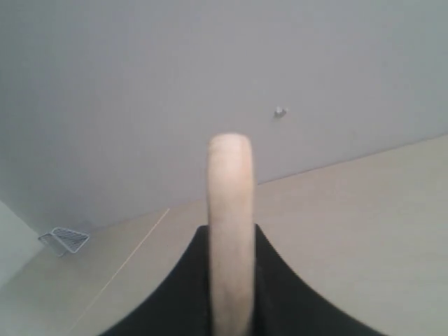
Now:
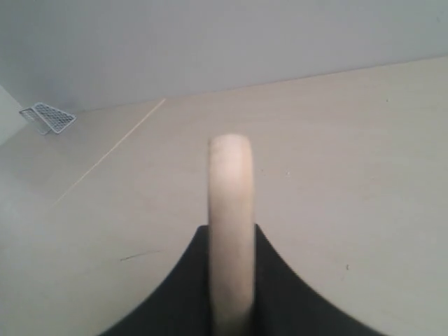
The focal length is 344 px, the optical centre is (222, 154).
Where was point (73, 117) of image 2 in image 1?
[87, 236]
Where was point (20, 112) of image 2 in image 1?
[39, 238]
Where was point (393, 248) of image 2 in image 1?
[340, 301]
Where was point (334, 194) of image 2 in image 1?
[302, 268]
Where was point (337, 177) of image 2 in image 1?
[303, 255]
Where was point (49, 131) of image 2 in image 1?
[65, 252]
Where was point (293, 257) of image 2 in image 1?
hidden
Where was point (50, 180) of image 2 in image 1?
[71, 299]
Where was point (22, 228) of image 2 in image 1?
out of view
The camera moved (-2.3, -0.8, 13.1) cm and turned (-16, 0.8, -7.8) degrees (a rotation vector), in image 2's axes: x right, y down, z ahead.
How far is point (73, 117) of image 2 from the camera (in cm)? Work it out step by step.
Same point in image 1: (87, 236)
Lens distortion: small
Corrected for the turn = (87, 236) rotated by (16, -0.8, 7.8) degrees = (81, 120)
Parallax in x = 81 − 73 = 8 px, too small to triangulate
Depth ≈ 131.3 cm
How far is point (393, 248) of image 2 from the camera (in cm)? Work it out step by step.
Same point in image 1: (340, 301)
Lens distortion: small
Corrected for the turn = (340, 301) rotated by (16, -0.8, 7.8) degrees = (313, 210)
Parallax in x = 313 − 393 = -80 px
Pixels from centre = 313 − 222 = 91 px
Depth = (focal length × move right − pixels from centre × move ahead) / parallax = (344 × (-2.3) − 91 × 13.1) / (-80) = (-791.2 − 1192.1) / (-80) = -1983.3 / (-80) = 24.8 cm
